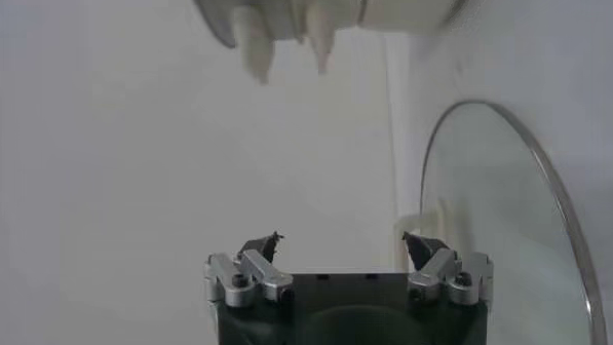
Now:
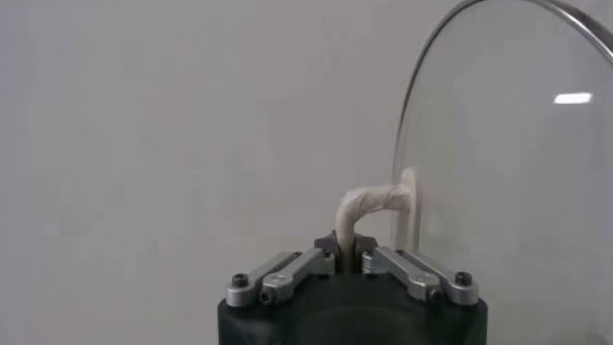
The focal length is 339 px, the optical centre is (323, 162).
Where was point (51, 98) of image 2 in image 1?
out of view
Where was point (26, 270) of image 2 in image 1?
out of view
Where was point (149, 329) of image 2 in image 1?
out of view
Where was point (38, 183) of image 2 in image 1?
out of view
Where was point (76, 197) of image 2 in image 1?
out of view
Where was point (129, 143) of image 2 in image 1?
out of view
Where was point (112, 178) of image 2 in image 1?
out of view
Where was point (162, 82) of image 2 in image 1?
out of view
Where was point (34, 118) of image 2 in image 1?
out of view
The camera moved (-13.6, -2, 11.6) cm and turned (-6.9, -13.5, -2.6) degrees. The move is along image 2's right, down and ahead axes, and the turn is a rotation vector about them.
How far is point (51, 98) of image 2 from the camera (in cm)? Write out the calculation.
Same point in image 1: out of view, so can't triangulate
Estimated depth ~ 47.6 cm
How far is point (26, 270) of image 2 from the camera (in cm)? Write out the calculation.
Same point in image 1: out of view, so can't triangulate
Estimated depth ~ 52.6 cm
